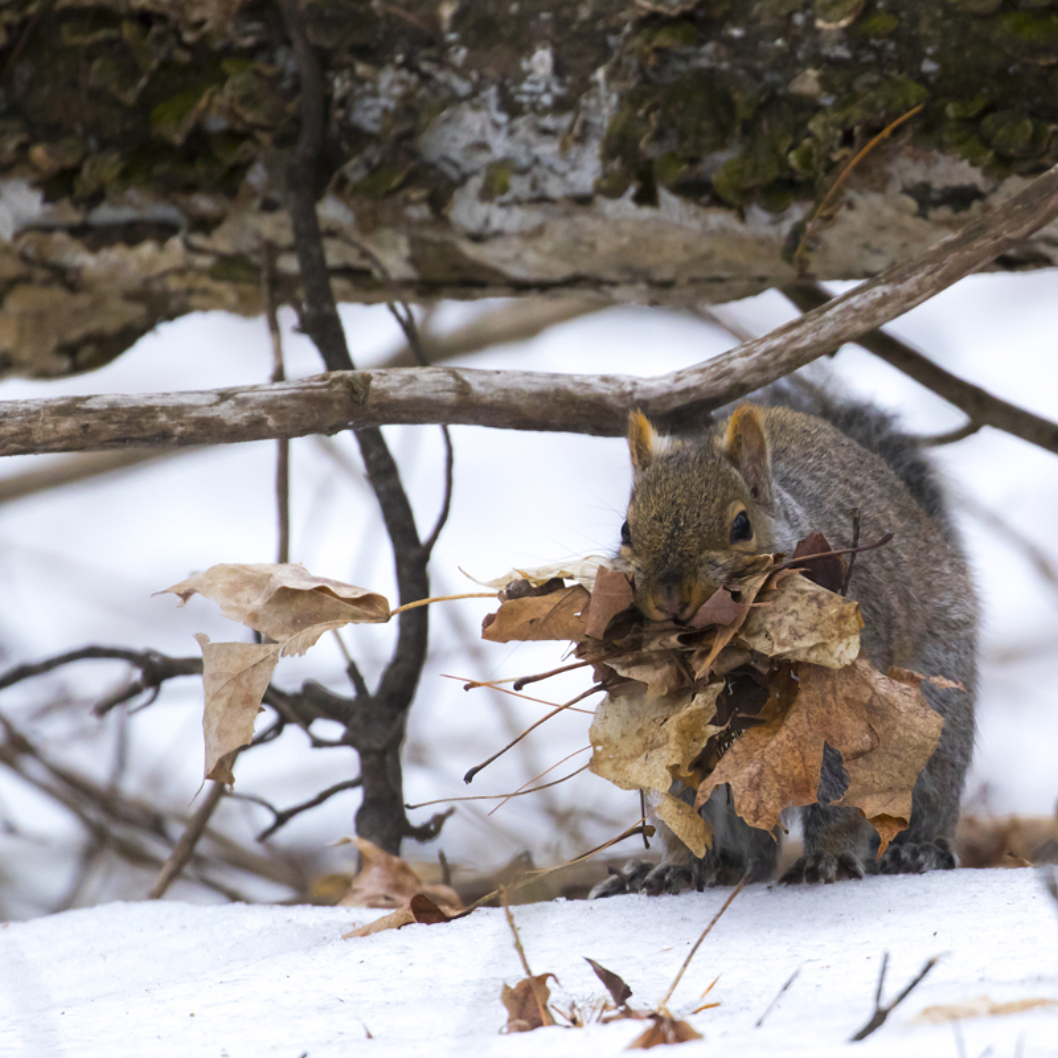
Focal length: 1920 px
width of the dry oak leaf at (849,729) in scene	7 cm
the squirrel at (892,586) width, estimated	12 cm
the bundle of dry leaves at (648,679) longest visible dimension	24 cm
